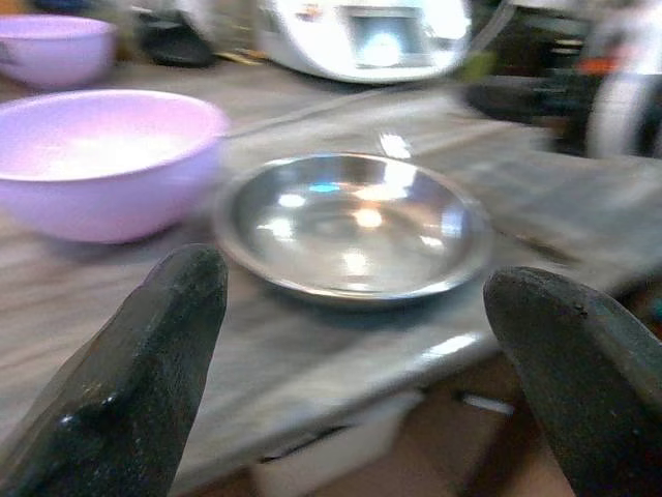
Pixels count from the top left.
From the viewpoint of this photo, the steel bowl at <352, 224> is 0.27 m away.
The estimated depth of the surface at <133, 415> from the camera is 0.06 m.
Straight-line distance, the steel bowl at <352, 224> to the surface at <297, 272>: 0.06 m.
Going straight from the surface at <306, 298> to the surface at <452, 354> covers 0.07 m.
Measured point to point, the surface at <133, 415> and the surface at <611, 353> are 0.07 m apart.
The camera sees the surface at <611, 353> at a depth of 0.06 m.
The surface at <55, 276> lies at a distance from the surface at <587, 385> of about 0.24 m.
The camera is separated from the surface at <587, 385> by 0.07 m.
